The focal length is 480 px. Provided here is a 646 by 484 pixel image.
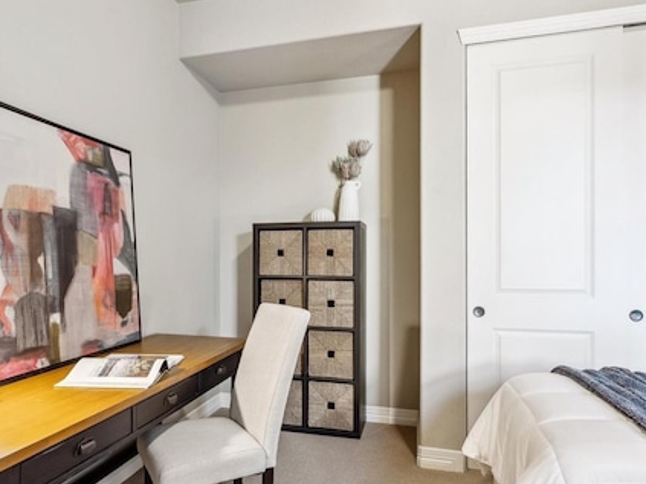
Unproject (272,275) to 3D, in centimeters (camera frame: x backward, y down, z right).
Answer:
(-320, 23, -35)

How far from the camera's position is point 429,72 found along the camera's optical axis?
2750mm

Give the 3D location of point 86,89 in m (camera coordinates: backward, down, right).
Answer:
(-2.11, -0.70, -1.08)

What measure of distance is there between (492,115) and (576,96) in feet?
1.29

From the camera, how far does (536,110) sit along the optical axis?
8.67ft

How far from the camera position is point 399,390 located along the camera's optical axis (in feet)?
11.1

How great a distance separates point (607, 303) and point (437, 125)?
48.5 inches

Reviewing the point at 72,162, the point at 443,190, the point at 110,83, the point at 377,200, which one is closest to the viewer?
the point at 72,162

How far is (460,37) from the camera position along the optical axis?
2.71 meters

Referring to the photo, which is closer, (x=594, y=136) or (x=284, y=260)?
(x=594, y=136)

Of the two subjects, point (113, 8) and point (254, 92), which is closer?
point (113, 8)

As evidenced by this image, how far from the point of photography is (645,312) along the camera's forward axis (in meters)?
2.53

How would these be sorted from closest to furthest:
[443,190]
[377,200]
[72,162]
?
[72,162] < [443,190] < [377,200]

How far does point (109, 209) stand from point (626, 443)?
2.07 metres

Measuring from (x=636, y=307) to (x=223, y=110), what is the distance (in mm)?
2903

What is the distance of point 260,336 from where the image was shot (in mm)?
2013

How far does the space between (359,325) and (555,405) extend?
5.07 feet

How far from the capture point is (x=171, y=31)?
295cm

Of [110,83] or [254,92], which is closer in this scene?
[110,83]

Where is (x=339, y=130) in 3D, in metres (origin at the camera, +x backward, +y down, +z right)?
(-3.52, -0.80, 0.11)

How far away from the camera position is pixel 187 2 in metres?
3.02

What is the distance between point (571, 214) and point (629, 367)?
0.79 meters

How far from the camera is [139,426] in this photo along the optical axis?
58.6 inches
